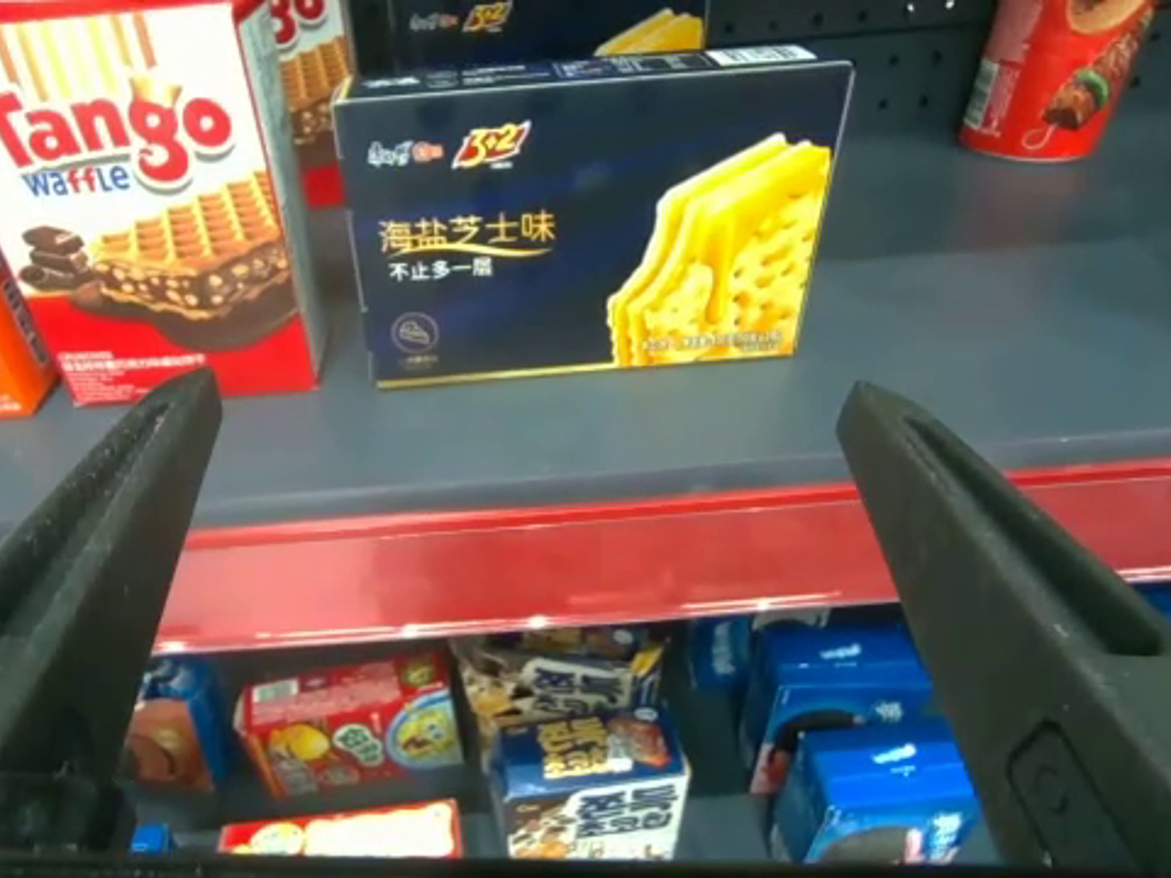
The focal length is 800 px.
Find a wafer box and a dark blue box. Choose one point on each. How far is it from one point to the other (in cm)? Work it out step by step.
Wafer box: pixel (106, 196), depth ≈ 23.1 cm
Dark blue box: pixel (594, 220), depth ≈ 24.9 cm
Difference across the image ≈ 14.5 cm
Depth difference = 24.9 - 23.1 = 1.8 cm
Total distance = √(difference across the image² + depth difference²) = √(14.5² + 1.8²) = 14.6 cm
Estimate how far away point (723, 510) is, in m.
0.236
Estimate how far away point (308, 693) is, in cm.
54.4
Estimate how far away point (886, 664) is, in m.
0.497
